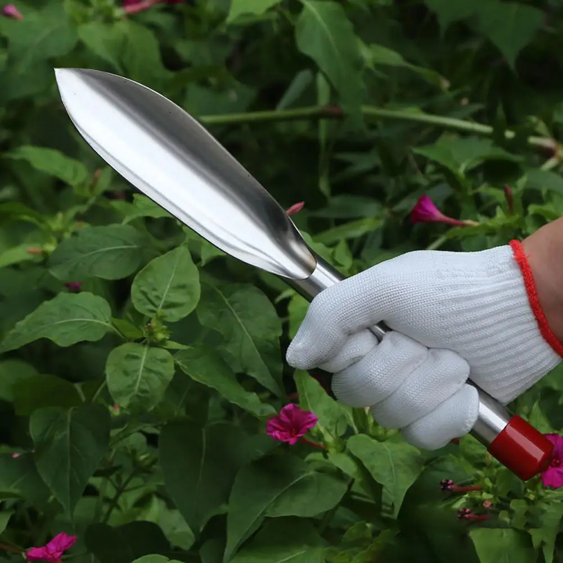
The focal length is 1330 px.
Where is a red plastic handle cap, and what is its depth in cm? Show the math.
Position in the image: (522, 449)
Edges: (501, 432), (545, 468)
Size in the image = √((545 − 501)² + (468 − 432)²) = 57 px
Physical size ≈ 2.9 cm
Depth = focal length × physical size / size in the image = 1330 × 2.9 / 57 = 67.7 cm
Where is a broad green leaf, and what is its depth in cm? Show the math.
Position in the image: (244, 329)
Edges: (207, 277), (283, 394)
Size in the image = √((283 − 207)² + (394 − 277)²) = 140 px
Physical size ≈ 8.4 cm
Depth = focal length × physical size / size in the image = 1330 × 8.4 / 140 = 79.8 cm
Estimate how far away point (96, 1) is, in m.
1.026
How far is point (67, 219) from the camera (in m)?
0.941
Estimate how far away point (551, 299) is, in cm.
72.5
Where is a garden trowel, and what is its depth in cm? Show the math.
Position in the image: (234, 210)
Edges: (58, 68), (545, 464)
Size in the image = √((545 − 58)² + (464 − 68)²) = 628 px
Physical size ≈ 33.2 cm
Depth = focal length × physical size / size in the image = 1330 × 33.2 / 628 = 70.3 cm
